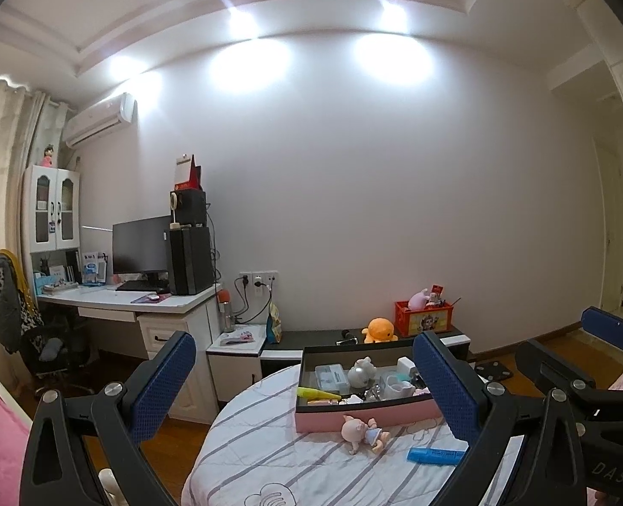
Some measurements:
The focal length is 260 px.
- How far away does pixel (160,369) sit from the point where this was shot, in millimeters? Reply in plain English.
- From the lens, pixel (160,369) is about 75 millimeters away.
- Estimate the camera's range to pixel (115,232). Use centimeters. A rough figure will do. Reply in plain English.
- Pixel (115,232) lies at roughly 147 centimeters from the camera.
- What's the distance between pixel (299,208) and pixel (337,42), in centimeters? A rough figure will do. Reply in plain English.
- The real-world distance between pixel (299,208) and pixel (337,42) is approximately 133 centimeters.
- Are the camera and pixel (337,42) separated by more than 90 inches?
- nope
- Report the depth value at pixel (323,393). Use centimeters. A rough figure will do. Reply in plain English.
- The distance from the camera to pixel (323,393) is 41 centimeters.
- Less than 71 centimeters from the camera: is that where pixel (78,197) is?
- nope
